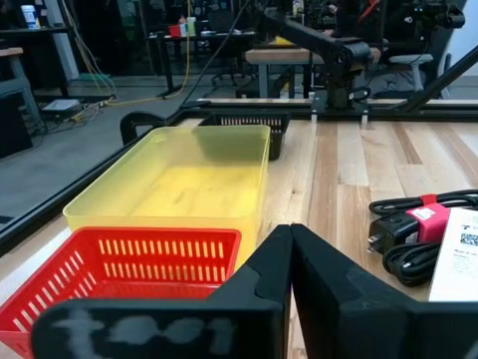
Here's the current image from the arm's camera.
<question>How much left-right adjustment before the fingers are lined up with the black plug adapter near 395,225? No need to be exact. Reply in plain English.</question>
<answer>Measured left/right from the fingertips, the black plug adapter near 395,225 sits 0.12 m to the right.</answer>
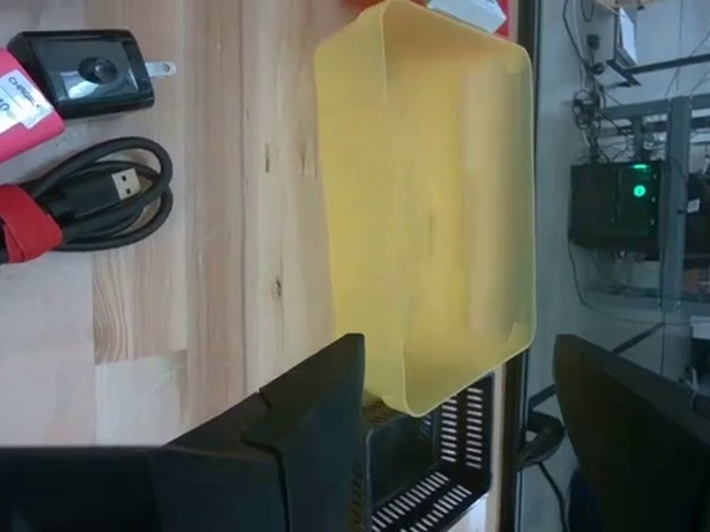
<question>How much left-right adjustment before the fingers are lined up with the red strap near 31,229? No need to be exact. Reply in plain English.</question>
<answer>Measured left/right from the fingertips, the red strap near 31,229 sits 0.16 m to the left.</answer>
